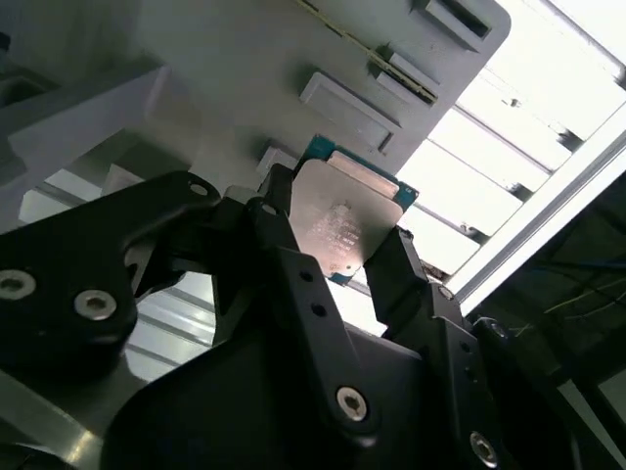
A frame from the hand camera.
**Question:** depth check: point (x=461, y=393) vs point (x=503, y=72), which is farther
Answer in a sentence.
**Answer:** From the camera's viewpoint, the farther of point (x=461, y=393) and point (x=503, y=72) is point (x=503, y=72).

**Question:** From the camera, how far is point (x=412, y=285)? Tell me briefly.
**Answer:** Point (x=412, y=285) has a depth from the camera of 12.6 cm.

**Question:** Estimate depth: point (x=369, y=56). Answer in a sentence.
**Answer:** The distance between the camera and point (x=369, y=56) comes out to 20.1 cm.

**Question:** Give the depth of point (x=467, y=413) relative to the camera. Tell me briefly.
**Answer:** The photo places point (x=467, y=413) at a depth of 7.2 cm.

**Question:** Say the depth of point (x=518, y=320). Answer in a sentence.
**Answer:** From the viewpoint of this photo, point (x=518, y=320) is 137.7 cm away.

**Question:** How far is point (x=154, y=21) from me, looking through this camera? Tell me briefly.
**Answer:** The scene depth at point (x=154, y=21) is 19.6 cm.

